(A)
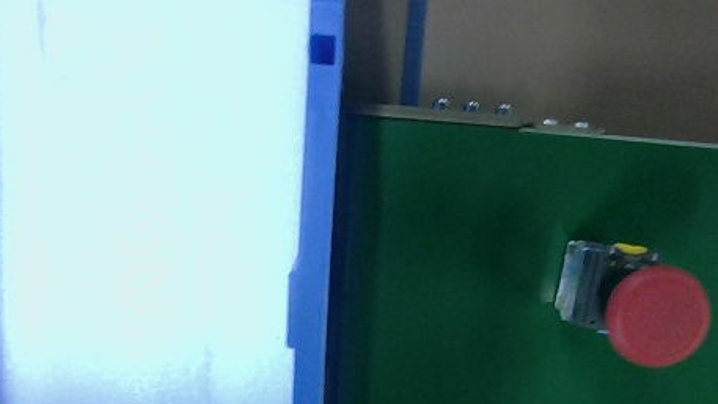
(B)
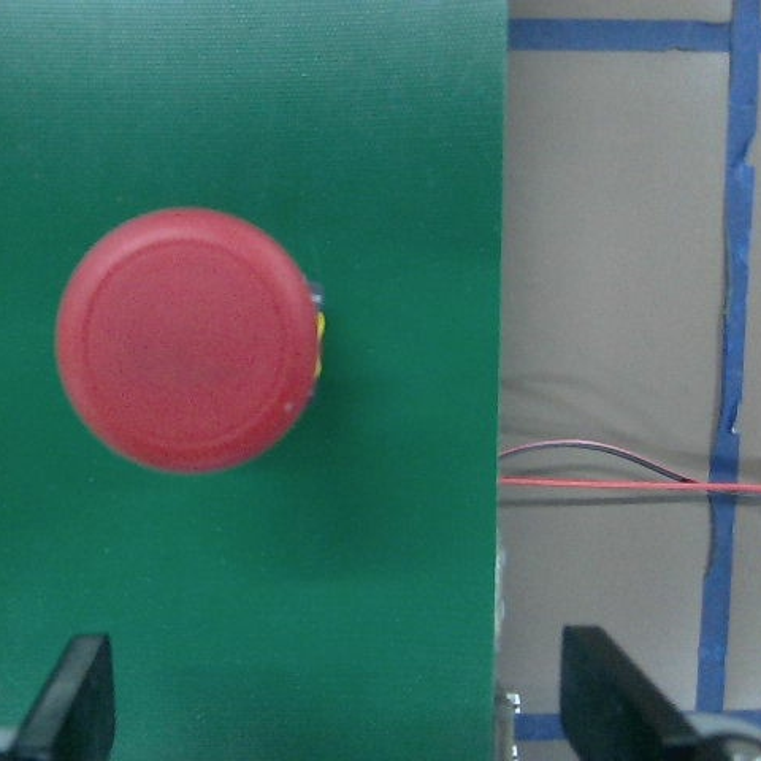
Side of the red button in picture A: right.
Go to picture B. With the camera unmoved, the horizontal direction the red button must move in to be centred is right.
